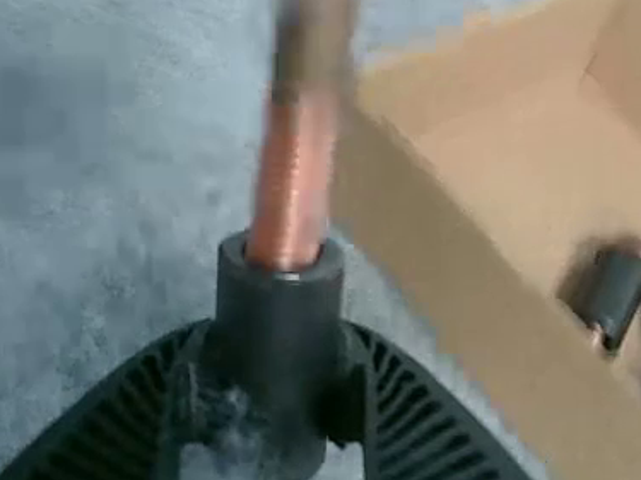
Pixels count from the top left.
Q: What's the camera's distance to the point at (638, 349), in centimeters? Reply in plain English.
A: The camera sees the point at (638, 349) at a depth of 25.1 cm.
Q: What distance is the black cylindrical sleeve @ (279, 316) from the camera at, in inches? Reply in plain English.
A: Seen from the camera, the black cylindrical sleeve @ (279, 316) lies at a depth of 4.2 in.
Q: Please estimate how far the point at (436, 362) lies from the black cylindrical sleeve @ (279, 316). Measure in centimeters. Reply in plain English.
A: distance from the point at (436, 362) to the black cylindrical sleeve @ (279, 316) is roughly 13.3 cm
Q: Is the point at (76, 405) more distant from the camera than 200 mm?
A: No
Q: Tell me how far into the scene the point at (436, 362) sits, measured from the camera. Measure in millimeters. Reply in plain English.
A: Relative to the camera, the point at (436, 362) sits at a depth of 232 mm.
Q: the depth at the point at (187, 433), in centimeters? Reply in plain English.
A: The point at (187, 433) has a depth from the camera of 10.6 cm.
